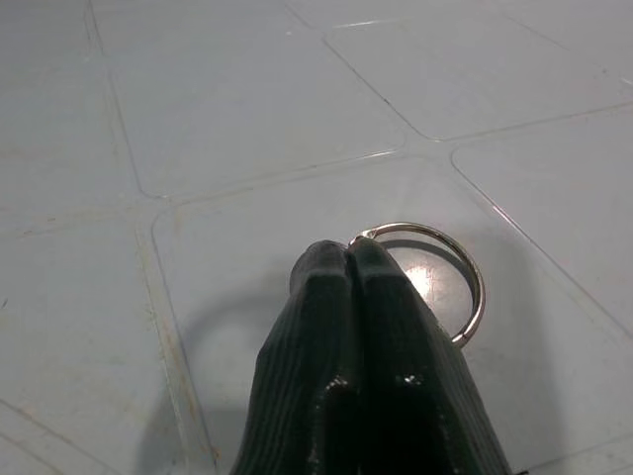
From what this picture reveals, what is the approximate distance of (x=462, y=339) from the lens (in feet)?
0.352

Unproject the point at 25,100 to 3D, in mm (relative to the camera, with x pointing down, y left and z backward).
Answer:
(-60, 130, -181)

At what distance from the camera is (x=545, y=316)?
0.107m

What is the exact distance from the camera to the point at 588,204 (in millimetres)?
134

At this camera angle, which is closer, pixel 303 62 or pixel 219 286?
pixel 219 286

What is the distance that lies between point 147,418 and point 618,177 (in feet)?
0.551

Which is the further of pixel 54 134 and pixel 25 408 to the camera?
pixel 54 134

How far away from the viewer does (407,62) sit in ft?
0.644

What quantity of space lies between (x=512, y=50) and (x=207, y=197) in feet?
0.567

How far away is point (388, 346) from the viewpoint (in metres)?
0.062

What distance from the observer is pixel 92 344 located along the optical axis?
0.106m

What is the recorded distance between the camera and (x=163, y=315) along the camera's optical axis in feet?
0.364

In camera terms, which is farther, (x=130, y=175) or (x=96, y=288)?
(x=130, y=175)

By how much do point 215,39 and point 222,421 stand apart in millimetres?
195

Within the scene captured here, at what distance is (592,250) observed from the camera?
0.396 ft

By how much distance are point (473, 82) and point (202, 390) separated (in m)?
0.172

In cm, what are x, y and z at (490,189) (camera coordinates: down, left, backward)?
(-1.5, -6.1, -13.9)
